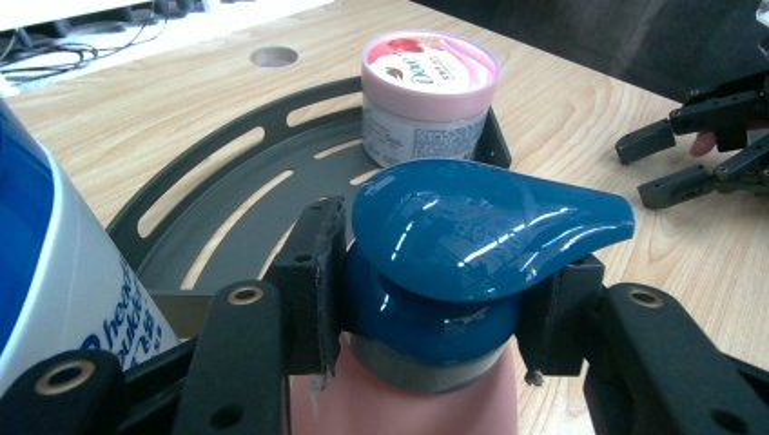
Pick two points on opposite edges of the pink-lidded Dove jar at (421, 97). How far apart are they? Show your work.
Real span ≈ 8.6 cm
Endpoints: (364, 99), (492, 96)
Apparent span = sqrt((492 - 364)^2 + (99 - 96)^2) = 128 px
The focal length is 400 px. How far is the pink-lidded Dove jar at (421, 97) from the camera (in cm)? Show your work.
Depth = focal length * real span / apparent span = 400 * 8.6 / 128 = 26.9 cm
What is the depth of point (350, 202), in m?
0.27
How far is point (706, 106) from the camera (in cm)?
28.7
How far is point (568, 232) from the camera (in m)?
0.07
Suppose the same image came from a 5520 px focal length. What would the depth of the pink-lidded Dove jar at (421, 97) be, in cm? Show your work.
Depth = focal length * real span / apparent span = 5520 * 8.6 / 128 = 370.9 cm
